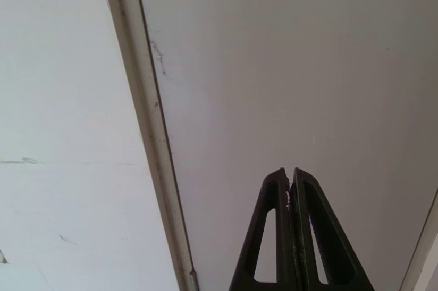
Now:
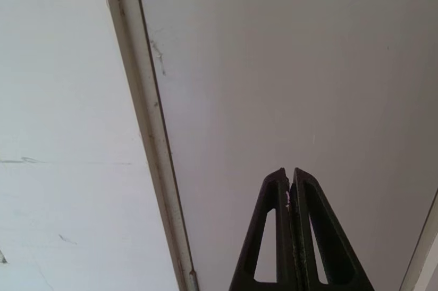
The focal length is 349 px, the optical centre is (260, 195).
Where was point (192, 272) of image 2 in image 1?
[192, 272]
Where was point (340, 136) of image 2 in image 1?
[340, 136]
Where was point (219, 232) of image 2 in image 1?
[219, 233]
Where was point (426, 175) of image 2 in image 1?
[426, 175]
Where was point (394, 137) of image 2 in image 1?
[394, 137]
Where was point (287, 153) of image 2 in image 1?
[287, 153]
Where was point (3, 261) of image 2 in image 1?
[4, 261]
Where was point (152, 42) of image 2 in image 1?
[153, 42]
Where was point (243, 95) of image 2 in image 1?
[243, 96]
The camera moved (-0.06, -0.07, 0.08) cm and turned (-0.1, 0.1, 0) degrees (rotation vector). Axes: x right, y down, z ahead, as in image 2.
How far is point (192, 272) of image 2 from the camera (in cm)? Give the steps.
Same point in image 1: (192, 272)
Lens distortion: small
With the camera's turn undone = (192, 272) rotated by (0.1, -0.1, 0) degrees = (191, 271)
Parallax in x = 191 − 192 = -1 px, too small to triangulate
Depth ≈ 84.2 cm
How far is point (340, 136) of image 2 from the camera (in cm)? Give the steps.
Same point in image 1: (340, 136)
Lens distortion: small
With the camera's turn undone = (340, 136) rotated by (0.1, -0.1, 0) degrees = (339, 135)
Parallax in x = 339 − 340 = -1 px, too small to triangulate
Depth ≈ 59.2 cm
